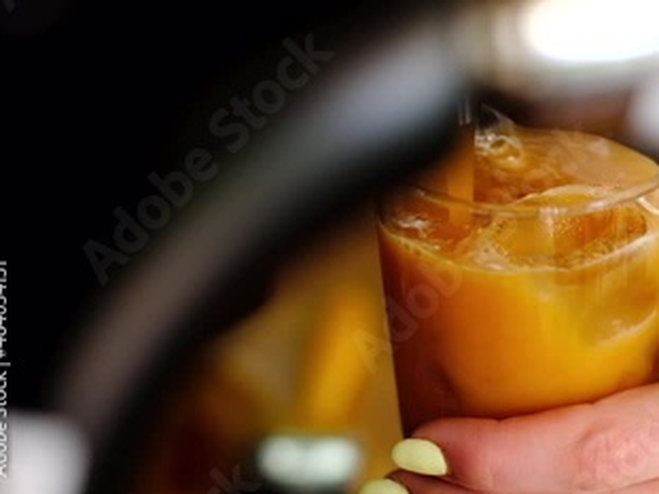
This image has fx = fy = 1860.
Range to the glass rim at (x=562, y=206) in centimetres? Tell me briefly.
48.0 cm from the camera.
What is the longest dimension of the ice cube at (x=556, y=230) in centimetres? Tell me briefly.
around 4.7 cm
